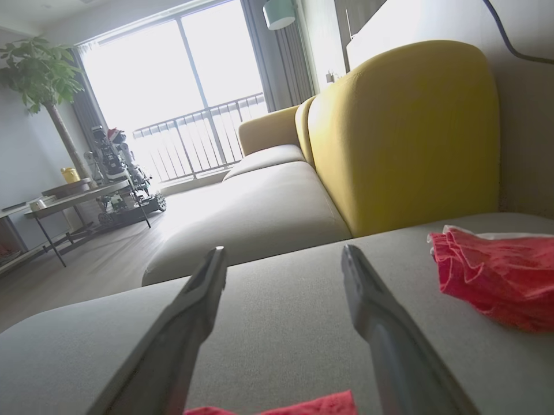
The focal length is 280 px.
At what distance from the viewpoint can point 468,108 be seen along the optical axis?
55.0 centimetres

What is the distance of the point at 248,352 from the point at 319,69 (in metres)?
2.89

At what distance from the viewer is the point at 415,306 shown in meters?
0.30

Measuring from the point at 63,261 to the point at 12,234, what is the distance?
1.514ft

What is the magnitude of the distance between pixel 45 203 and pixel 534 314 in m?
2.94

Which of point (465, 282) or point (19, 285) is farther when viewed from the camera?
point (19, 285)

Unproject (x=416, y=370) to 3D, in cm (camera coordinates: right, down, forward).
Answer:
(3.1, 3.7, 6.0)

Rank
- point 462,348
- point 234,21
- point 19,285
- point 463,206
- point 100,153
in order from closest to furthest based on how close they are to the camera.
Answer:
point 462,348 → point 463,206 → point 19,285 → point 100,153 → point 234,21

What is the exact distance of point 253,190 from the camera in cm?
117.7

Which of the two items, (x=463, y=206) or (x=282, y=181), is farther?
(x=282, y=181)

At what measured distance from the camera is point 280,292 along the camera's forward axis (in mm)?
389

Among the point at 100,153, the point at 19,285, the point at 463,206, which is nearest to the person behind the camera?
the point at 463,206

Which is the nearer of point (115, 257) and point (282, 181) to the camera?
point (282, 181)

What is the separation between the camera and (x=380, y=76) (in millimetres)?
571

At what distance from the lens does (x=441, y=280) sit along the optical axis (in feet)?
0.94

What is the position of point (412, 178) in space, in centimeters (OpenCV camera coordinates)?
(28.6, -6.0, 59.8)

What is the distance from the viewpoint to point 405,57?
56.2cm

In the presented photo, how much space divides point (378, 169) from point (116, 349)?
22.17 inches

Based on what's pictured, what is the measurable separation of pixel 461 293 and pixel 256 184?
1.08 metres

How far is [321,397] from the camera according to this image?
8.58 inches

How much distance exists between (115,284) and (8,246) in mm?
1370

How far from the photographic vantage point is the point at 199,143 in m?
4.14

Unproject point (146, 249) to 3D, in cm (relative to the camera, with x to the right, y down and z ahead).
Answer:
(-95.3, 30.7, 205.9)
